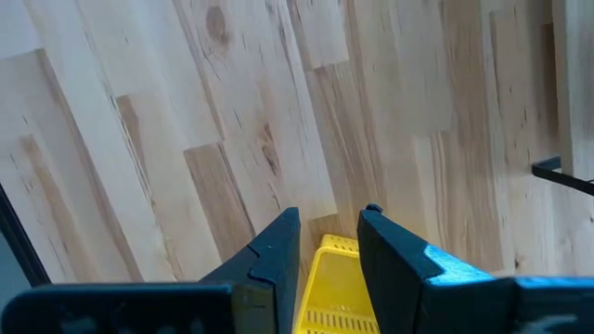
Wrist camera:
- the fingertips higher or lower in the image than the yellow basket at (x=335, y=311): higher
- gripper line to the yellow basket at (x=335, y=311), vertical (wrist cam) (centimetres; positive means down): 21
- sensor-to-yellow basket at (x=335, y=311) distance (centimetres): 34
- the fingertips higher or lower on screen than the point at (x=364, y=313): higher
